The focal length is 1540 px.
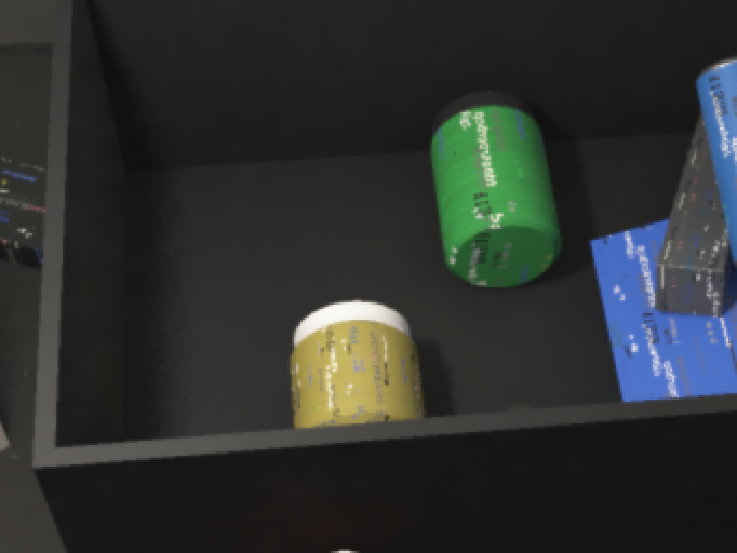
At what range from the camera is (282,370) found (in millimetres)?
1081

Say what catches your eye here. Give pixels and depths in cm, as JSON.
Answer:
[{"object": "jar", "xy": [355, 368], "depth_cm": 97.9}]

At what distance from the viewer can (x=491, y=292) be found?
111.9cm

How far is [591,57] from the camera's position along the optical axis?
1135 millimetres

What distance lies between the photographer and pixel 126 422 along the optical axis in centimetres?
105.8

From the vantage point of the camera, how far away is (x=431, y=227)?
3.794 feet

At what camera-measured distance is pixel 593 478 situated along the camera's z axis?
0.84 meters

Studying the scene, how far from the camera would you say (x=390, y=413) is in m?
0.96

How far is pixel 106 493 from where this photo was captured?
0.81 m
